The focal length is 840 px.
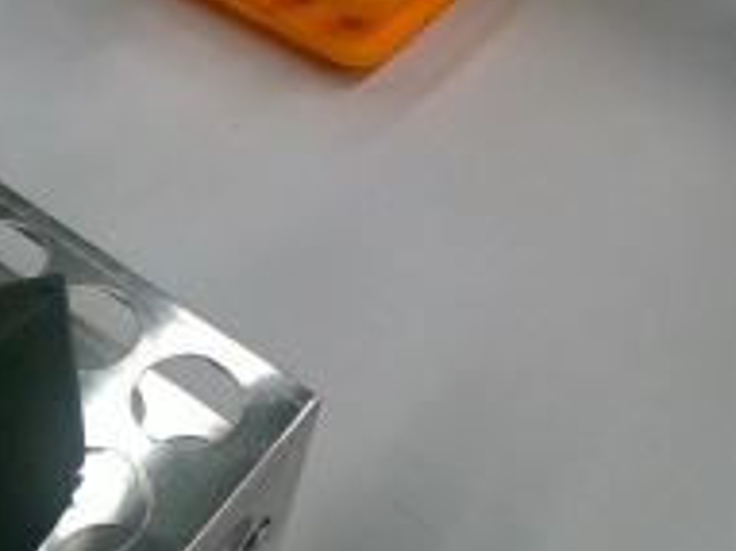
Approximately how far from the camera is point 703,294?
287 mm

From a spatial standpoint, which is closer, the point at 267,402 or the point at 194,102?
the point at 267,402

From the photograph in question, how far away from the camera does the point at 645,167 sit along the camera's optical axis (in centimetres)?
32.5

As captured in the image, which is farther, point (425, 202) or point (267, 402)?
point (425, 202)

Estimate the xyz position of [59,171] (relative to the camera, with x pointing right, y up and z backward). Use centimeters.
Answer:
(-9.8, 3.3, -27.1)

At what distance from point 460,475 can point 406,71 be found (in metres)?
0.173

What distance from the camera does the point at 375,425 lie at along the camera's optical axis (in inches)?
9.25

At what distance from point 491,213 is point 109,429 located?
0.182m

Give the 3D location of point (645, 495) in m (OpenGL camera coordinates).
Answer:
(0.079, -0.062, -0.236)

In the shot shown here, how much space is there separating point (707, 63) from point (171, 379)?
31.7cm

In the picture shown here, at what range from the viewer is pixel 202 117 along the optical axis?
0.299 meters

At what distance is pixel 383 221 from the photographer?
283 mm

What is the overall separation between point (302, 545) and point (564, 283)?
12.5 centimetres

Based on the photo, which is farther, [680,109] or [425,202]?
[680,109]

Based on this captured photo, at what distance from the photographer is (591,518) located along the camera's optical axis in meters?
0.229

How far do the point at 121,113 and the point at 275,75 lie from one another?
60 millimetres

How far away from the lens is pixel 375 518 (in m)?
0.218

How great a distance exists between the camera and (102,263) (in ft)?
0.537

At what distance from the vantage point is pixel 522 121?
0.328m

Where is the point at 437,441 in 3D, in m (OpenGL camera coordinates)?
(0.020, -0.046, -0.235)

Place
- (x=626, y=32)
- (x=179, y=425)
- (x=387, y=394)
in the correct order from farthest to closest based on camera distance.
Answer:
(x=626, y=32) > (x=387, y=394) > (x=179, y=425)

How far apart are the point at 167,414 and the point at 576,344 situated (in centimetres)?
15.5

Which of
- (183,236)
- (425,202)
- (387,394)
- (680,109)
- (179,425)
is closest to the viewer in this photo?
(179,425)
